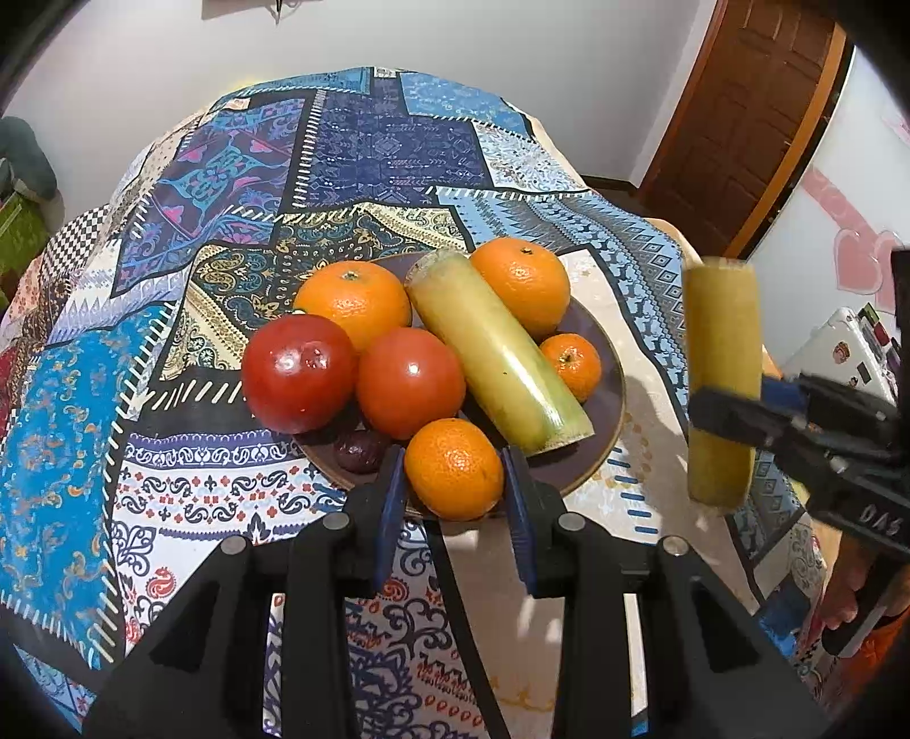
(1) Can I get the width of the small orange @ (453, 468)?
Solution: About 2.8 cm across.
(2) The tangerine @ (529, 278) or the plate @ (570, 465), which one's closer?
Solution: The plate is in front.
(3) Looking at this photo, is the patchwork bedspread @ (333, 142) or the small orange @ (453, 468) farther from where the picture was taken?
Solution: The patchwork bedspread is further.
